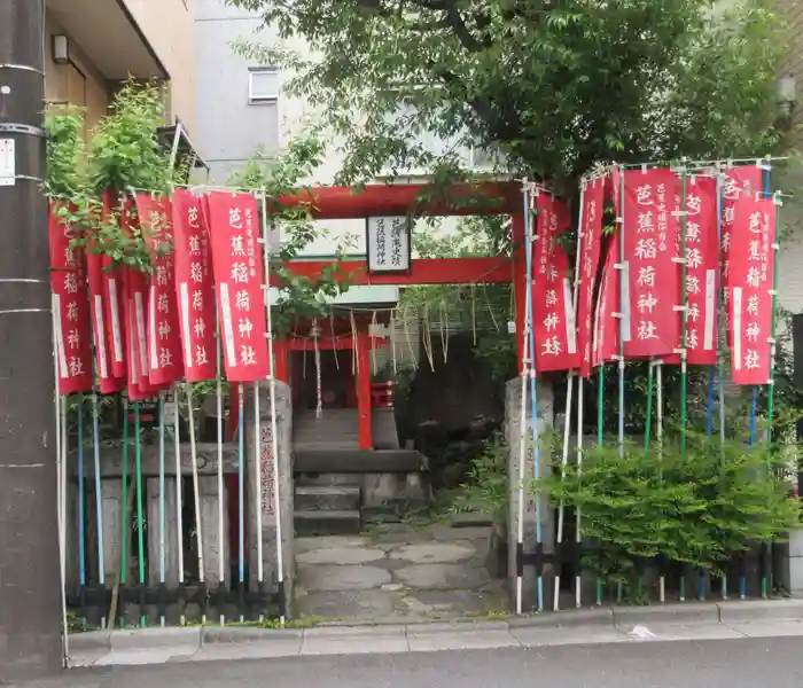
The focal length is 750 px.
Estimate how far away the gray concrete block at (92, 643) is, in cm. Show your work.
Edge pixels: (68, 642), (109, 640)
True size ≈ 31.5 cm
Size in pixels = √((109 - 68)² + (642 - 640)²) = 41 px
Distance = focal length · true size / size in pixels = 750 · 31.5 / 41 = 576.2 cm
